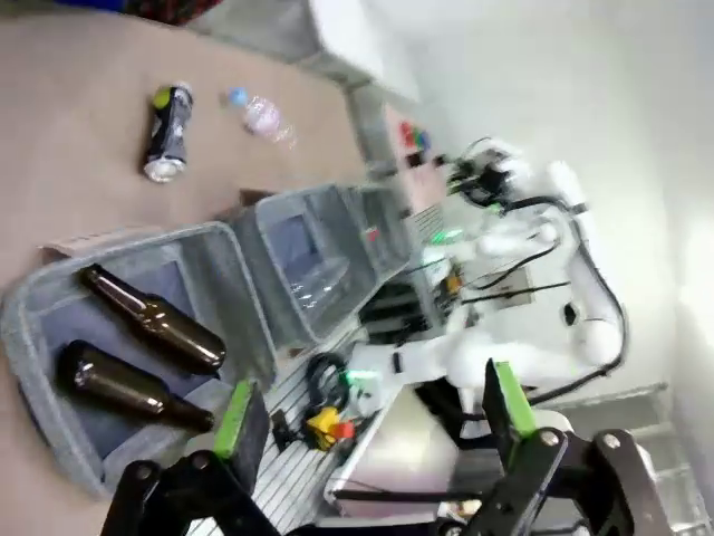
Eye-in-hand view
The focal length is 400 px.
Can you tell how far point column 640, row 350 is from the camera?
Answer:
roughly 3.045 m
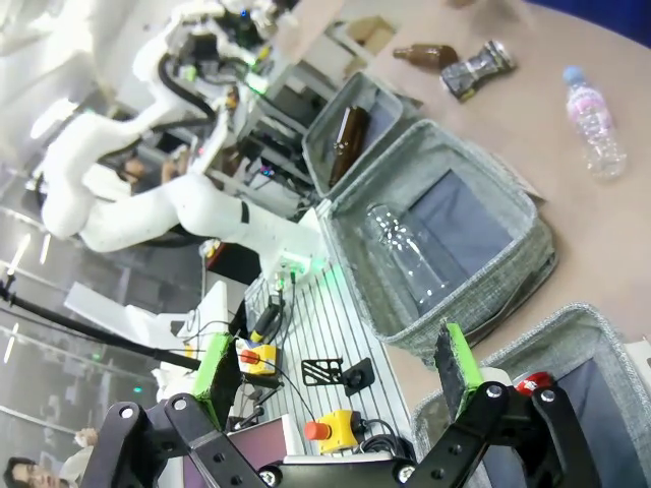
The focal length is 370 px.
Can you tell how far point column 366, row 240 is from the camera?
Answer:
roughly 0.595 m
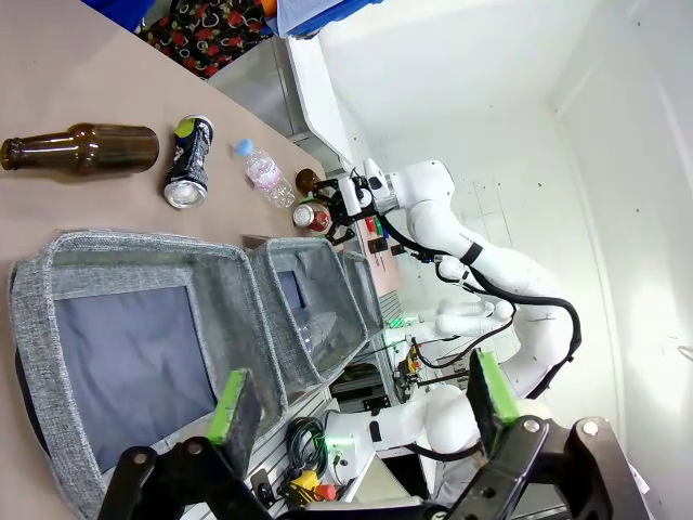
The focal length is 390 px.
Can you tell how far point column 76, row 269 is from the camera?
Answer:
roughly 0.296 m
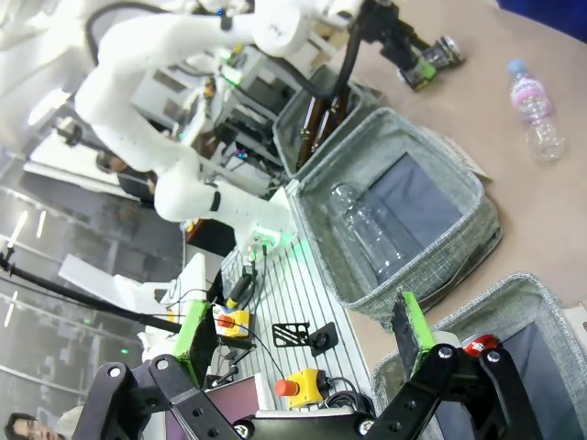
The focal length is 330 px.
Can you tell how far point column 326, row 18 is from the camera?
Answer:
roughly 0.471 m
